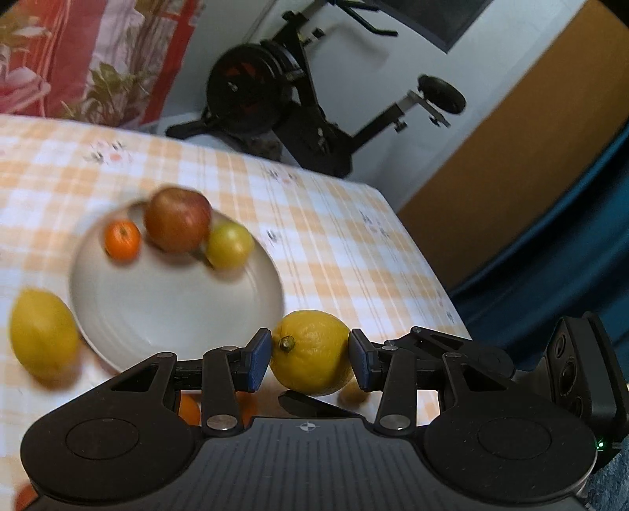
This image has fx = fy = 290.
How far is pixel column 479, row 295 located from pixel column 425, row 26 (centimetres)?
126.1cm

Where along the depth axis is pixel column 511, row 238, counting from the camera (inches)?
28.5in

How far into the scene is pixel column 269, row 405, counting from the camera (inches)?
9.0in

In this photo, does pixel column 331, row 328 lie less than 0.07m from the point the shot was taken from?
no

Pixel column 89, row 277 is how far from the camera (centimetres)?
19.4cm

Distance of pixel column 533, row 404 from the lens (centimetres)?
5.3cm

